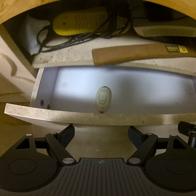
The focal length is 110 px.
the white drawer @ (x=74, y=115) distance to camera - 129mm
front-most of pixel (x=42, y=34), pixel (x=129, y=110) - pixel (x=42, y=34)
camera depth of the wooden handle @ (x=132, y=53) - 159mm
the grey box @ (x=165, y=29) z-depth - 159mm
closer to viewer pixel (x=46, y=92) vs pixel (x=137, y=137) - pixel (x=137, y=137)
range the white drawer @ (x=74, y=115) to the wooden handle @ (x=132, y=53) - 123mm
pixel (x=104, y=36) depth (from camera) - 188mm
